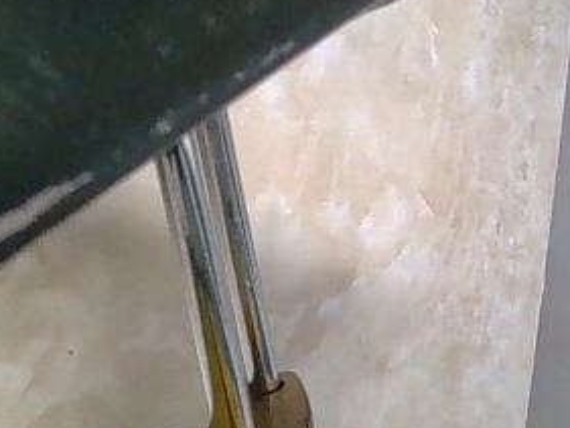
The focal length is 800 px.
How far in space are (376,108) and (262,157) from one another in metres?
0.072

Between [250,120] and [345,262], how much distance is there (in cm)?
7.5

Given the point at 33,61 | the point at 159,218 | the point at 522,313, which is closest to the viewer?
the point at 33,61

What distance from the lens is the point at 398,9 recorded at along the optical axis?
0.283 meters

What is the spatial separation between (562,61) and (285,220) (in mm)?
344

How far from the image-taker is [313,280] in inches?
9.71

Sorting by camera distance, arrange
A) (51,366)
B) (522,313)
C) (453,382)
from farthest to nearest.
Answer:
1. (522,313)
2. (453,382)
3. (51,366)

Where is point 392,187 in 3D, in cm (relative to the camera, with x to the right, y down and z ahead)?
(3.9, -1.0, 29.2)

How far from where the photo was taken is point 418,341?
1.084 ft

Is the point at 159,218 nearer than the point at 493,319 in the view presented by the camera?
Yes

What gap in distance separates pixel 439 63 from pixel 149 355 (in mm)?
192

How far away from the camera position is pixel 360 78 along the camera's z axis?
0.261 m

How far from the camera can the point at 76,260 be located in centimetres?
15.9

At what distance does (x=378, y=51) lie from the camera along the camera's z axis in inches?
10.67

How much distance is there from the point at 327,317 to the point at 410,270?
7.0cm

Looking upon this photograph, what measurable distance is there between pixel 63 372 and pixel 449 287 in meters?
0.230

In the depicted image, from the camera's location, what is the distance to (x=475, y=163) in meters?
0.374

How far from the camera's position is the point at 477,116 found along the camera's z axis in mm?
370

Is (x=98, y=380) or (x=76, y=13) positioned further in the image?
(x=98, y=380)

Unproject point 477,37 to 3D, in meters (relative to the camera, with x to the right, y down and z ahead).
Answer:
(0.086, -0.079, 0.360)

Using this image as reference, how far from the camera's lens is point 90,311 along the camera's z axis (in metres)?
0.164

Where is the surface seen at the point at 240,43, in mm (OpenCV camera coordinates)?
(-3, -12, 55)

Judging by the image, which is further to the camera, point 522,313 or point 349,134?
point 522,313
